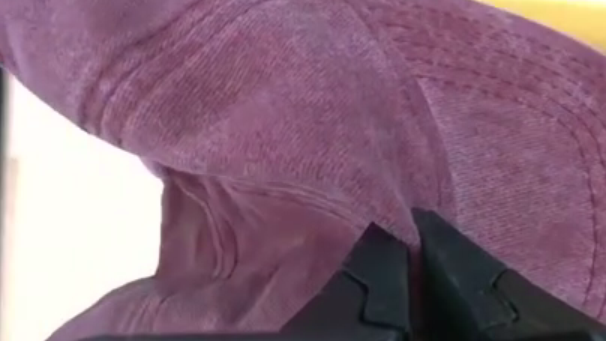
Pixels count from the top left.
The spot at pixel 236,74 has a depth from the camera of 4.5 in.
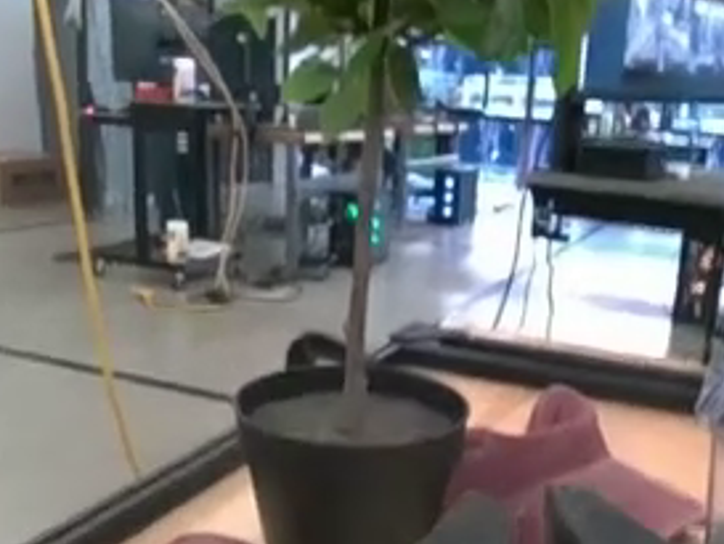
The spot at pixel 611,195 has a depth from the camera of 53.1 in.
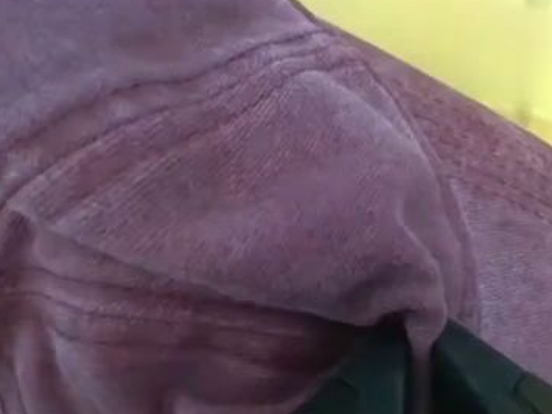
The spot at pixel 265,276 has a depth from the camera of 4.0 in.
